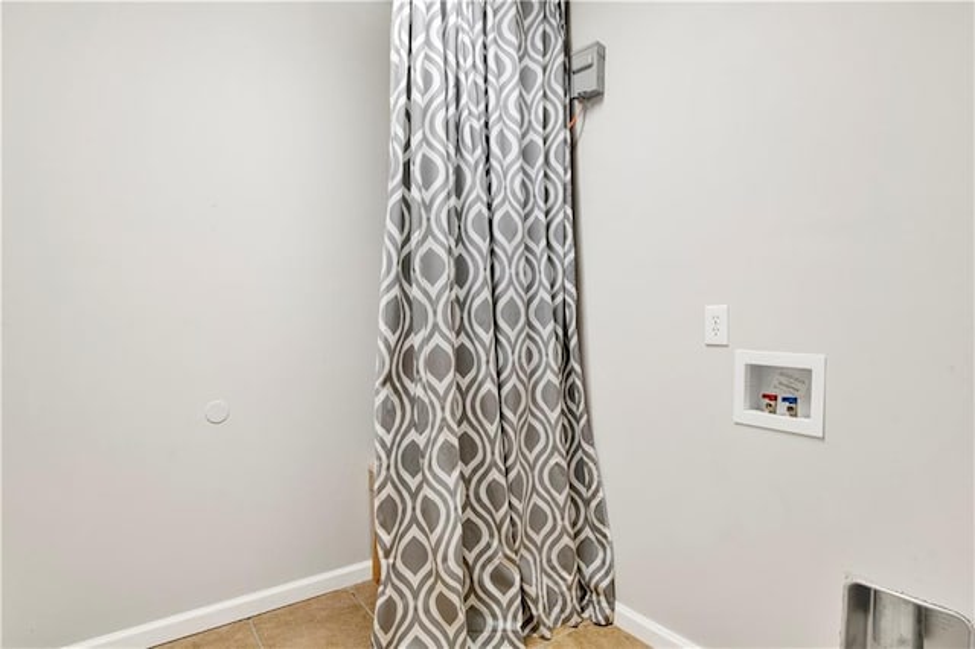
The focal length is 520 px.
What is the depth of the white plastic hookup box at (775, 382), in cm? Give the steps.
Edge pixels: (732, 394), (825, 394)
Physical size: about 23.5 cm
Apparent size = 825 - 732 = 93 px
Depth = focal length * physical size / apparent size = 520 * 23.5 / 93 = 131.4 cm
